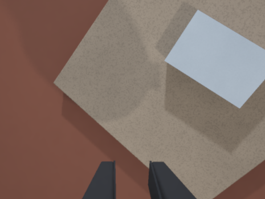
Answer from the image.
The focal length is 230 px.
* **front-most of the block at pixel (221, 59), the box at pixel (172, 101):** block
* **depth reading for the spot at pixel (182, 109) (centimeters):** 18.5
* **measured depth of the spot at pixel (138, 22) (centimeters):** 17.9
